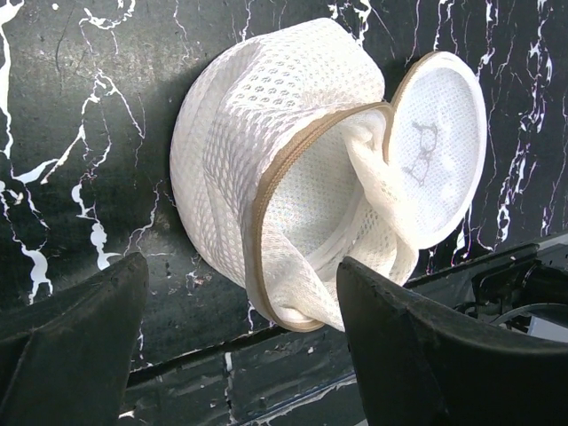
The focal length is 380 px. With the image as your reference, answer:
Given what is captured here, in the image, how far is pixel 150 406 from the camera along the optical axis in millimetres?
244

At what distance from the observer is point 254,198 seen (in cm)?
11.5

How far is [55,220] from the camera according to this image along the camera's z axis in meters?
0.192

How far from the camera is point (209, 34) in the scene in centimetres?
22.2

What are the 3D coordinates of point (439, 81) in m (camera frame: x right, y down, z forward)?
(0.130, -0.111, 0.337)

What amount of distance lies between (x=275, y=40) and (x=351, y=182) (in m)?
0.158

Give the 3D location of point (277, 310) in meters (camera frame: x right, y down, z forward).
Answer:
(-0.003, 0.040, 0.159)

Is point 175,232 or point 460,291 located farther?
point 460,291

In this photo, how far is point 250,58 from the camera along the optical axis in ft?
0.523

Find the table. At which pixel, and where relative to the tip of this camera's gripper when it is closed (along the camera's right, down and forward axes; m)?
[11, 106], offset (-0.114, -0.070, 0.024)

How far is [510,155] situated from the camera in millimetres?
428

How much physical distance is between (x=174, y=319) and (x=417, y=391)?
188mm

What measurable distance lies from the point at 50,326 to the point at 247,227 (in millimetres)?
61

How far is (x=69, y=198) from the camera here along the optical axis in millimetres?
194

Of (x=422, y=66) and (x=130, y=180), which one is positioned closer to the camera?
(x=130, y=180)

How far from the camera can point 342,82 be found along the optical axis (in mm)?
175

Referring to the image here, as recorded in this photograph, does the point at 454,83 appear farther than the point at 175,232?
Yes

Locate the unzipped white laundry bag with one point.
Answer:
(259,106)

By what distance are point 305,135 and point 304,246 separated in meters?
0.178
